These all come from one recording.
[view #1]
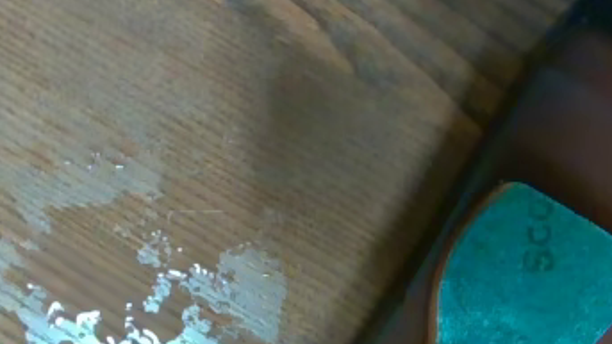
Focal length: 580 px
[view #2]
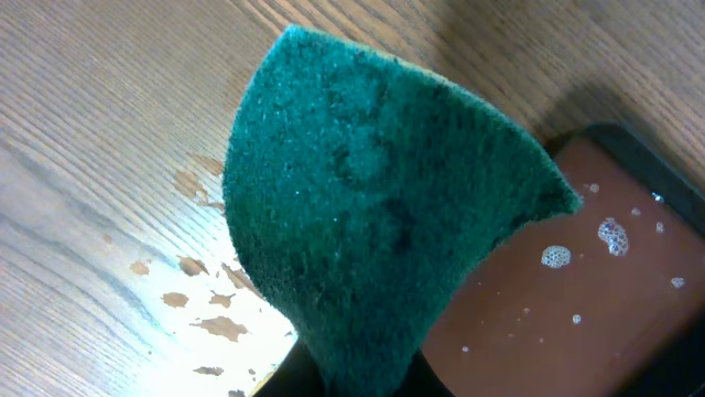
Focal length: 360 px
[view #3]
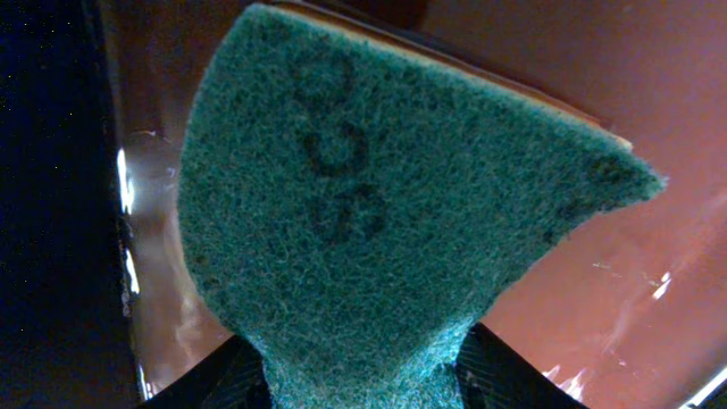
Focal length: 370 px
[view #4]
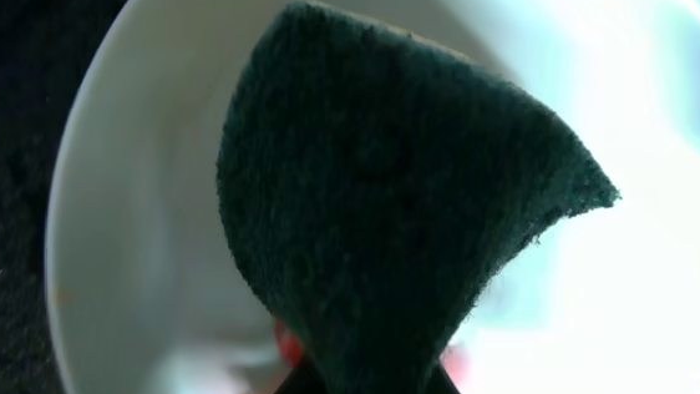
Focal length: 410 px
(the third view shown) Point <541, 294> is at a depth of 107 mm.
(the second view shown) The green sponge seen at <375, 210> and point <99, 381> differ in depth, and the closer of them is the green sponge seen at <375, 210>.
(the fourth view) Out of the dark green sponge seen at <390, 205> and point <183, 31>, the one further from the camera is point <183, 31>.
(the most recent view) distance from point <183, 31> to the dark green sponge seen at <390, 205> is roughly 60 mm
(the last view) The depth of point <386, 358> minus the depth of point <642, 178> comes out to -37 mm.
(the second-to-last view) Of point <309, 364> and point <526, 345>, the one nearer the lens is point <309, 364>.
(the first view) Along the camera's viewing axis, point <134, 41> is 236 mm out.
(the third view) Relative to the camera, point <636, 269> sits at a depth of 104 mm.
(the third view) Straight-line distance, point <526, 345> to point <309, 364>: 77 mm.
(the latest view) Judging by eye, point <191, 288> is 96 mm from the camera.
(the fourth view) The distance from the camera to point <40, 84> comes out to 93 mm.
